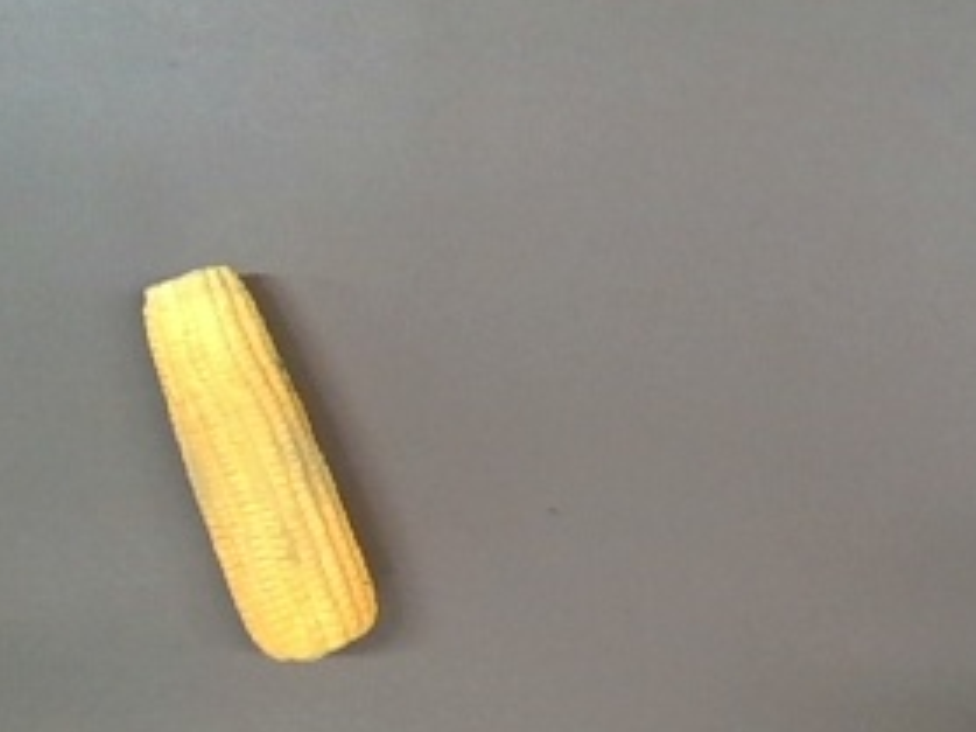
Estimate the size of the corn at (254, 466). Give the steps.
Actual size ≈ 15.0 cm
Edge pixels: (181, 279), (327, 654)
Apparent size = √((327 − 181)² + (654 − 279)²) = 402 px
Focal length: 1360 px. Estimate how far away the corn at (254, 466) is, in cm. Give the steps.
Distance = focal length × actual size ÷ apparent size = 1360 × 15.0 ÷ 402 = 50.7 cm
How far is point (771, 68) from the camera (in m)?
0.523
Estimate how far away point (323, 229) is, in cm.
53.2
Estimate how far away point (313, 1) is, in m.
0.519
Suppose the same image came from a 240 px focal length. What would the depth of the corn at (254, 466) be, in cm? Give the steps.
Distance = focal length × actual size ÷ apparent size = 240 × 15.0 ÷ 402 = 9.0 cm
